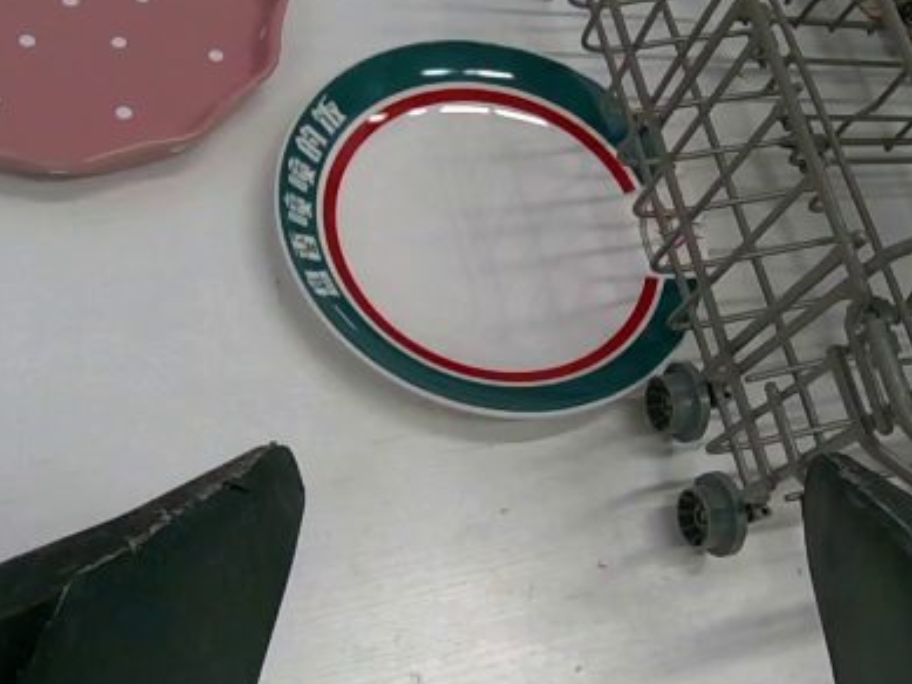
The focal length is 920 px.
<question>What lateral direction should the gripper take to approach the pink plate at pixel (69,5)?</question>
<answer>left</answer>
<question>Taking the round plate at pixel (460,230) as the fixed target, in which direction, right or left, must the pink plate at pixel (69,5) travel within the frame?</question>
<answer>right</answer>
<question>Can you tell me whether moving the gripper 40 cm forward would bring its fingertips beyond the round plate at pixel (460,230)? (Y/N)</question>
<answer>Y</answer>
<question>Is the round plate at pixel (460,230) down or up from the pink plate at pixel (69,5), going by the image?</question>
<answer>down</answer>
